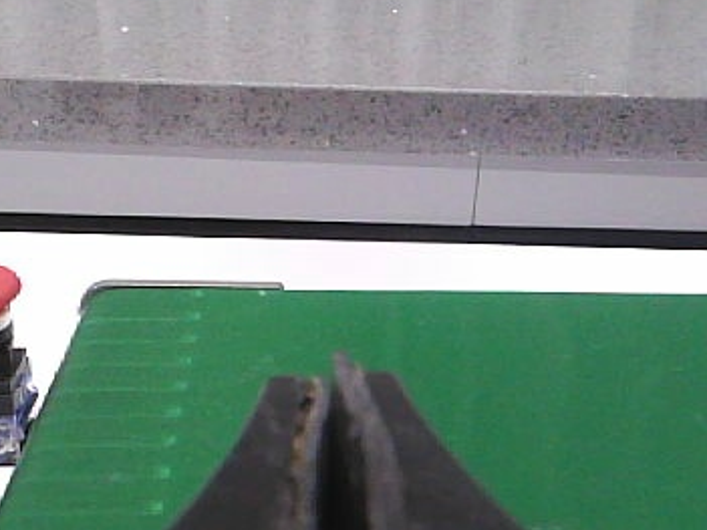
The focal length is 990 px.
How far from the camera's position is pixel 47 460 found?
298mm

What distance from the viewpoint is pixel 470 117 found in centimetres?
55.7

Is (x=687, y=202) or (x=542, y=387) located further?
(x=687, y=202)

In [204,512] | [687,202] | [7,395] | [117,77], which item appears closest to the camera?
[204,512]

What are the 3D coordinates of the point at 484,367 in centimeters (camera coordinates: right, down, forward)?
(4.6, 3.6, 35.0)

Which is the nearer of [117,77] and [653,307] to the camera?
[653,307]

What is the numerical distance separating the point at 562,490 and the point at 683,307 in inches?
5.12

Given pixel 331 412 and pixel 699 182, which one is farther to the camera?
pixel 699 182

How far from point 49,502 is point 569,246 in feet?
1.294

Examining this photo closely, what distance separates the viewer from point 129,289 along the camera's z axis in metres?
0.390

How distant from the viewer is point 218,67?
1.873 ft

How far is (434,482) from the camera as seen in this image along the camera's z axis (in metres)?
0.091

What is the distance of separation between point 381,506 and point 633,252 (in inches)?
20.77

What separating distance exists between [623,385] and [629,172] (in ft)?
0.871

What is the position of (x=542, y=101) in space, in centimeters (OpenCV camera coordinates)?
(10.6, -9.1, 55.1)

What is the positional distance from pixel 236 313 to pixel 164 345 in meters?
0.034

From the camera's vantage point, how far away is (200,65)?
1.883 ft

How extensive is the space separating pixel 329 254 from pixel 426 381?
0.790 feet

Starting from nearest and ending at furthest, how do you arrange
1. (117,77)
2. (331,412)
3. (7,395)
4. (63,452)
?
(331,412) < (63,452) < (7,395) < (117,77)

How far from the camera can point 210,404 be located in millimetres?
326

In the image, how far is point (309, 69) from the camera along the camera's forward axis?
57.3 centimetres

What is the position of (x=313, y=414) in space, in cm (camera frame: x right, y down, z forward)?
(-0.5, 1.7, 11.1)

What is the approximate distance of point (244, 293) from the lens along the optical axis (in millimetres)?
390
